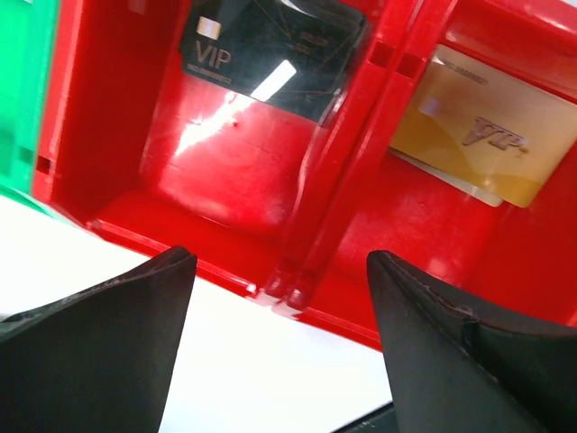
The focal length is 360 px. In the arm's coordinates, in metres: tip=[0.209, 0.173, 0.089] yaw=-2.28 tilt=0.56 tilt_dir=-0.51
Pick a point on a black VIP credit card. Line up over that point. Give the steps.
Black VIP credit card: pixel (283, 53)
Where the gripper would land: (282, 252)
Offset right in the picture: about -0.008 m
Offset up in the picture: about 0.086 m
Picture right, in the arm's axes = (cos(yaw), sin(yaw)) = (cos(-2.28), sin(-2.28)) = (-0.651, -0.759)
Picture up, in the arm's axes = (-sin(yaw), cos(yaw)) = (0.759, -0.651)
Move = offset right * picture right + offset up * picture up = -0.008 * (-0.651, -0.759) + 0.086 * (0.759, -0.651) = (0.070, -0.050) m
Target = tip + move = (0.209, 0.173) + (0.070, -0.050) = (0.279, 0.123) m
Distance to move = sqrt(0.070^2 + (-0.050)^2) = 0.086 m
Already lined up (within 0.02 m)? 0.086 >= 0.02, so no
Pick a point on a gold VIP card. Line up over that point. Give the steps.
Gold VIP card: pixel (480, 125)
Where the gripper would land: (282, 252)
Offset right in the picture: about 0.097 m
Offset up in the picture: about 0.051 m
Picture right, in the arm's axes = (cos(yaw), sin(yaw)) = (cos(-2.28), sin(-2.28)) = (-0.651, -0.759)
Picture up, in the arm's axes = (-sin(yaw), cos(yaw)) = (0.759, -0.651)
Move = offset right * picture right + offset up * picture up = 0.097 * (-0.651, -0.759) + 0.051 * (0.759, -0.651) = (-0.024, -0.107) m
Target = tip + move = (0.209, 0.173) + (-0.024, -0.107) = (0.185, 0.066) m
Distance to move = sqrt((-0.024)^2 + (-0.107)^2) = 0.110 m
Already lined up (within 0.02 m)? 0.110 >= 0.02, so no
